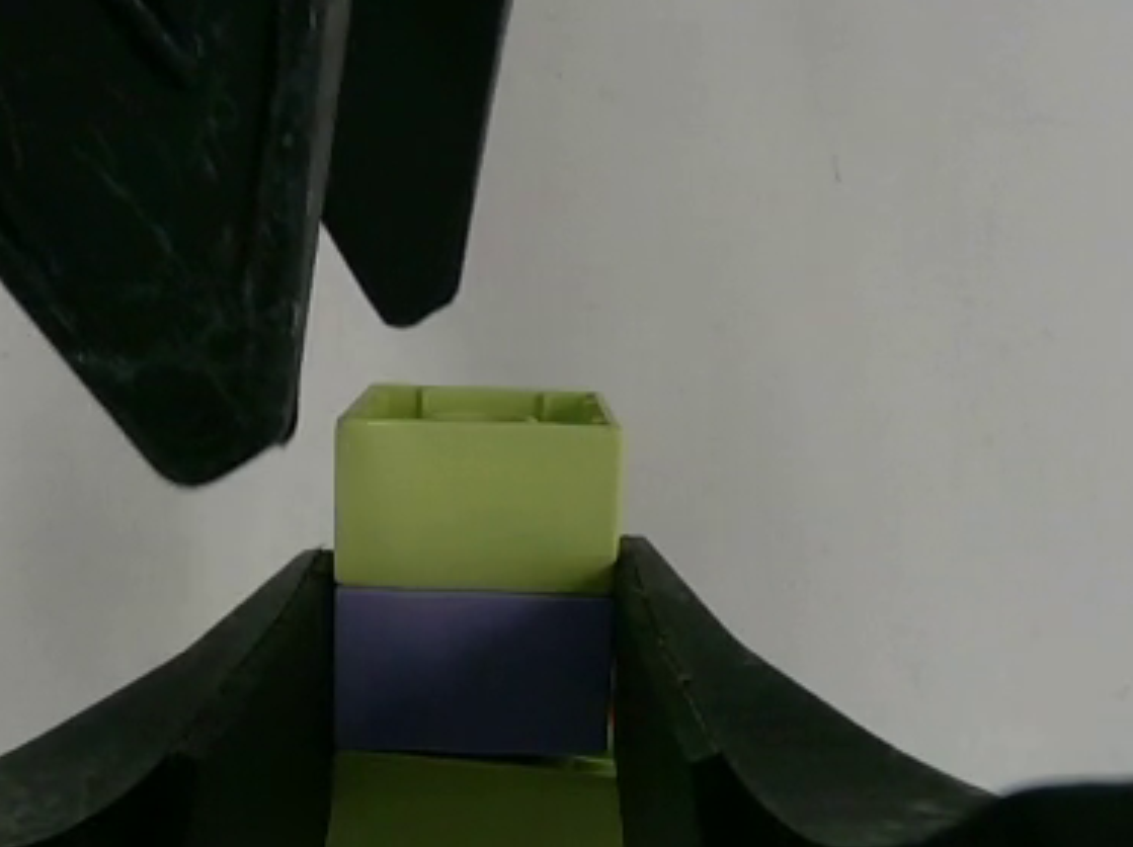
- object width the lime green brick at pixel column 469, row 487: 0.03 m
